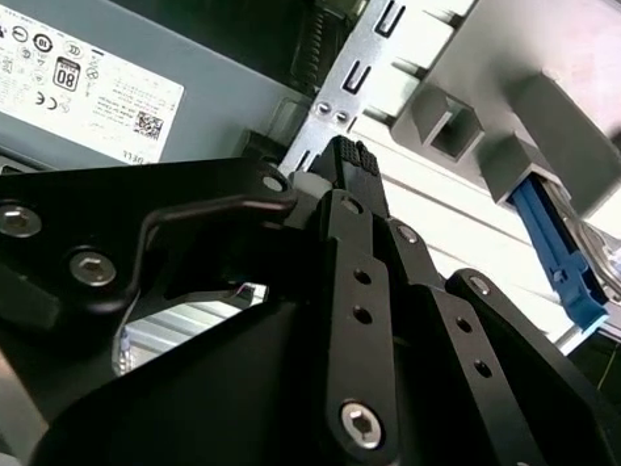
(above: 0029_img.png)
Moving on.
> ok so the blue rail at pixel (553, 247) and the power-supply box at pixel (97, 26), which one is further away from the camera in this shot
The blue rail is more distant.
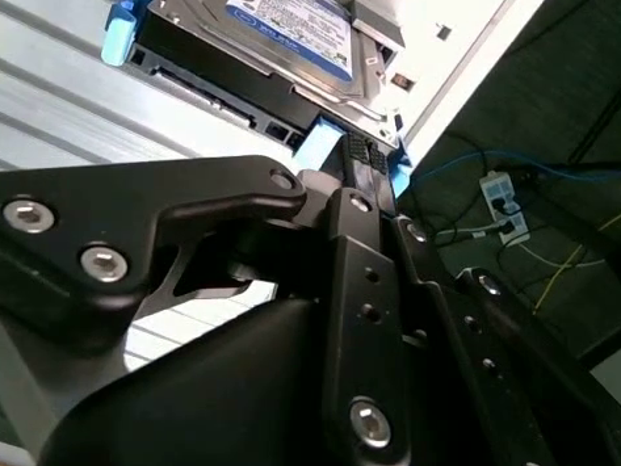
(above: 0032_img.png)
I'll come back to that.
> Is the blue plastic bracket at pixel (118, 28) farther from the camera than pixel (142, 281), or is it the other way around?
It would be the blue plastic bracket at pixel (118, 28).
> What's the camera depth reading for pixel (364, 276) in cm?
About 9.5 centimeters from the camera.
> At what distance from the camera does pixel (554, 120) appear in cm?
About 121.6 centimeters.
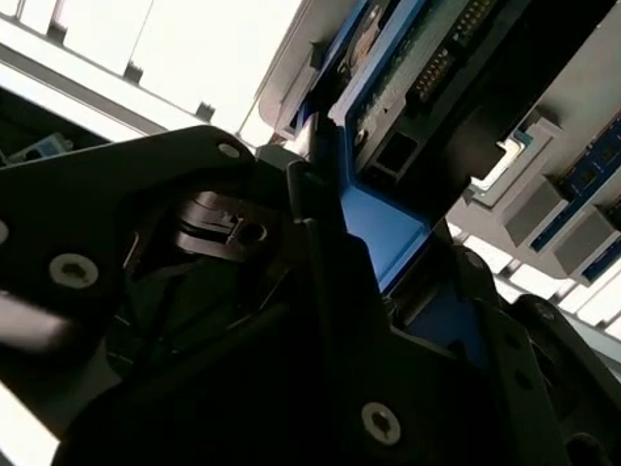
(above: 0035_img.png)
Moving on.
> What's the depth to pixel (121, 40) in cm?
Pixel (121, 40) sits about 24.9 centimeters away.
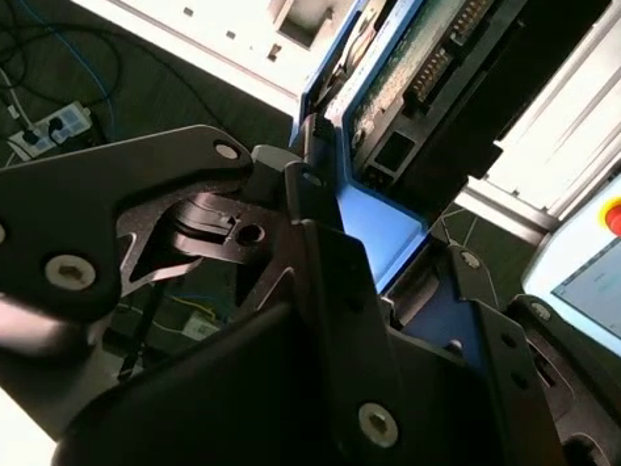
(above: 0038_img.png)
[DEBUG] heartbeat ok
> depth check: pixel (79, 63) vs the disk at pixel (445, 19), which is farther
pixel (79, 63)
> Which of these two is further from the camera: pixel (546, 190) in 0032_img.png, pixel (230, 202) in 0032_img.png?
Pixel (546, 190) in 0032_img.png, I'd say.
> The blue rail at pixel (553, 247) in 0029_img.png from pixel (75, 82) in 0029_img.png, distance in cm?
Approximately 25.7 centimeters.
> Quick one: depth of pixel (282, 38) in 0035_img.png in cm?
Approximately 24.5 centimeters.
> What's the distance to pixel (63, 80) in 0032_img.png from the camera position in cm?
Pixel (63, 80) in 0032_img.png sits about 34.6 centimeters away.
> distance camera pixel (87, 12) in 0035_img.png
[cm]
Looks like 24.2 centimeters.
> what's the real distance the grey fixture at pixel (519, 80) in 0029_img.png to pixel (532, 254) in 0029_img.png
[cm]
They're about 15.8 centimeters apart.
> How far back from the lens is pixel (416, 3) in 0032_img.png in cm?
Somewhere near 29.8 centimeters.
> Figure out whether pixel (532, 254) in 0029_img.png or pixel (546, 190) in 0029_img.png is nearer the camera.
It looks like pixel (546, 190) in 0029_img.png is nearer.
